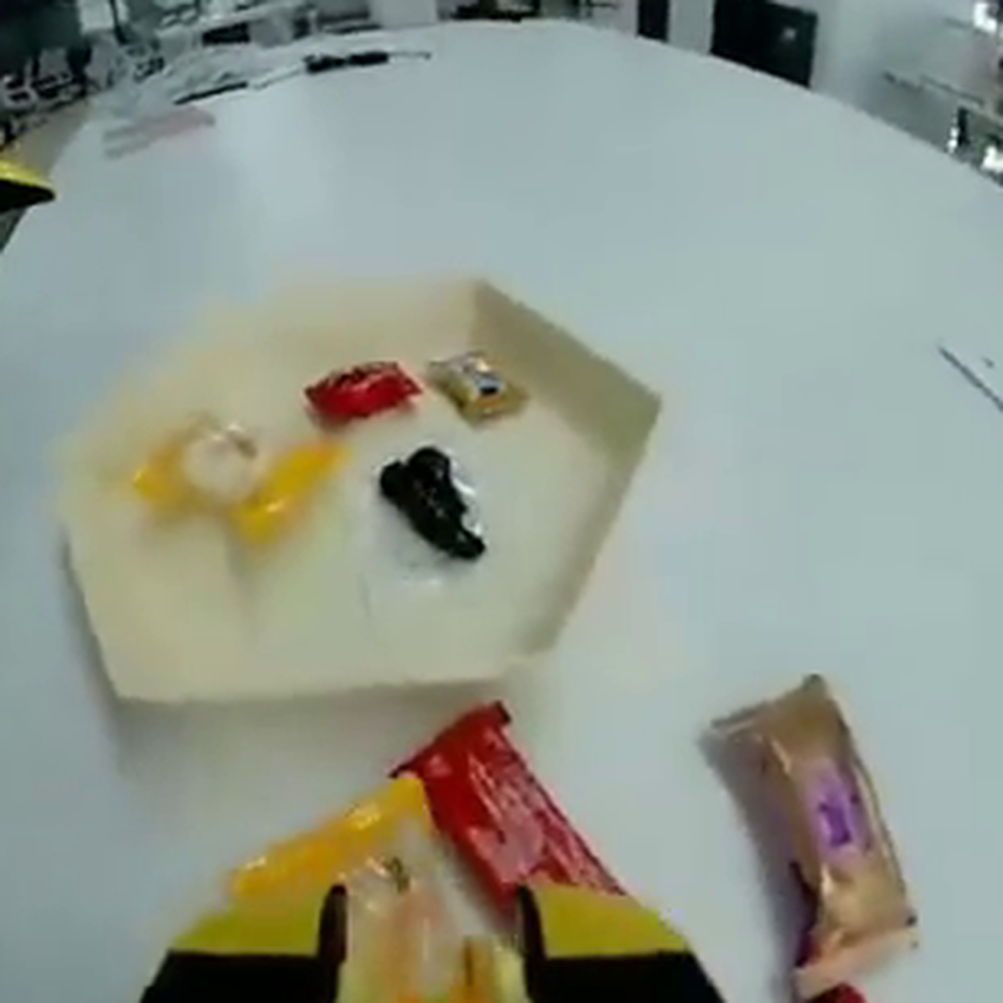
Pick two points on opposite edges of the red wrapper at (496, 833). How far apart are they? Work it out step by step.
Real size: about 2.7 cm
Edges: (459, 858), (552, 797)
Size in pixels = sqrt((552 - 459)^2 + (858 - 797)^2) = 111 px
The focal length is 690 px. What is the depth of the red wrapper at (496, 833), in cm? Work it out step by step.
Distance from the camera = focal length * real size / size in pixels = 690 * 2.7 / 111 = 16.8 cm
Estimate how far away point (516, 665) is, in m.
0.164
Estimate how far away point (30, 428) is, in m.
0.304
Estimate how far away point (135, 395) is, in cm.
24.9
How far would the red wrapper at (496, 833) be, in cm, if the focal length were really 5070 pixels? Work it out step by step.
Distance from the camera = focal length * real size / size in pixels = 5070 * 2.7 / 111 = 123.3 cm
